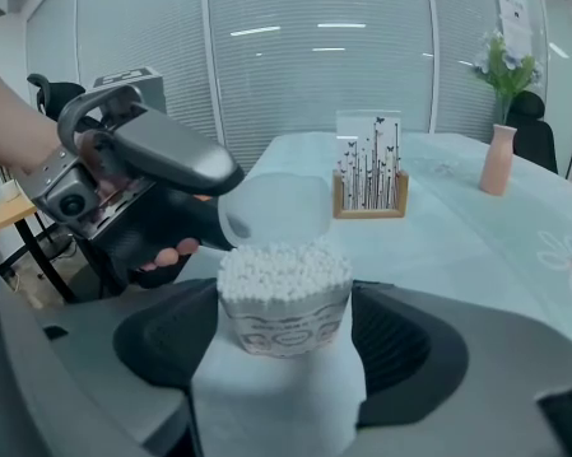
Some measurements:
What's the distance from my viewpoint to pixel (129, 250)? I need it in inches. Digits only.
4.7
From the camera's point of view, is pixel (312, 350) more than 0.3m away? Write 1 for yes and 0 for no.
0
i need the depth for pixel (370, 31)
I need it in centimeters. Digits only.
52.9
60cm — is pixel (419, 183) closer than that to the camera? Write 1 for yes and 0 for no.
1
